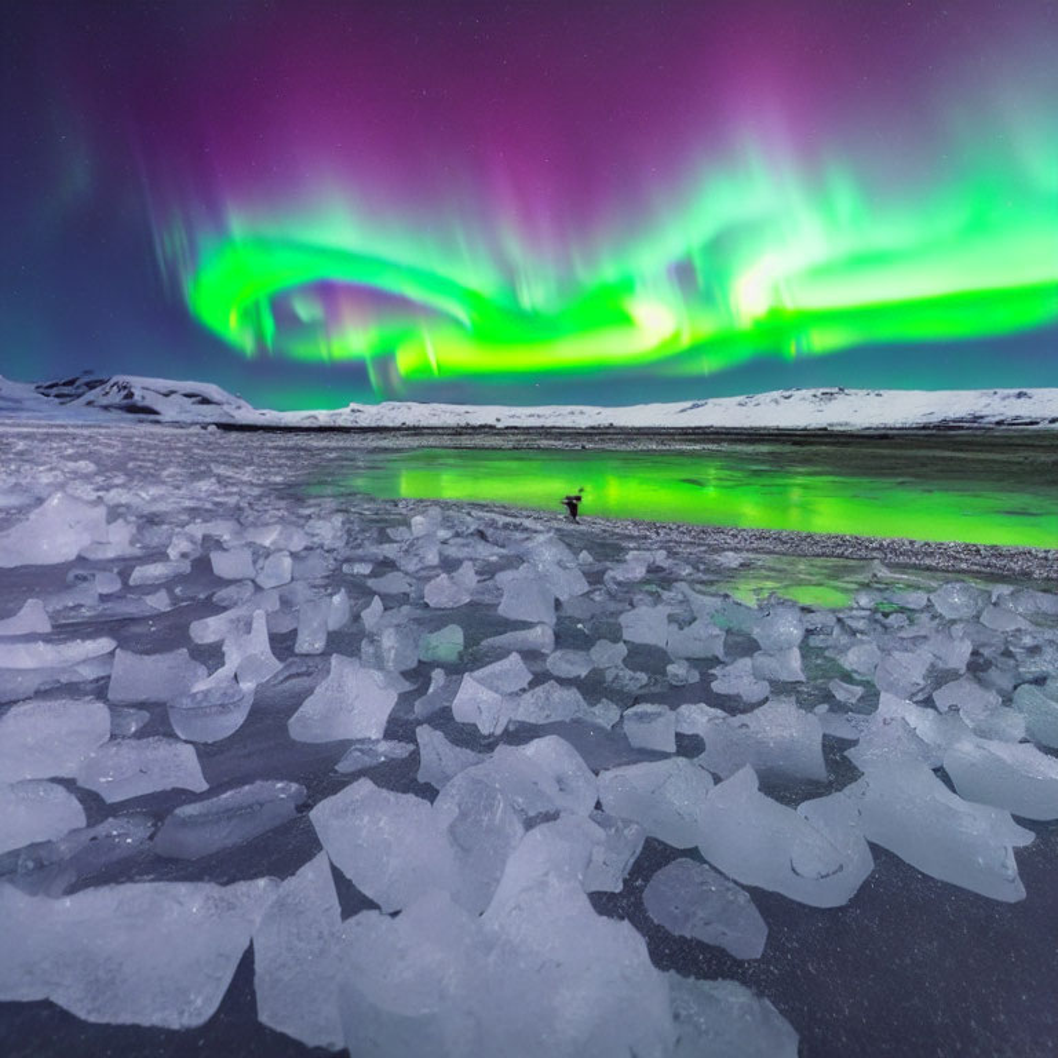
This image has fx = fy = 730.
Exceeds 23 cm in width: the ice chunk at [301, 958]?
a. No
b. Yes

a

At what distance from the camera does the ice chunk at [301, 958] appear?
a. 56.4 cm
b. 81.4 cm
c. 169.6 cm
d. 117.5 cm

d

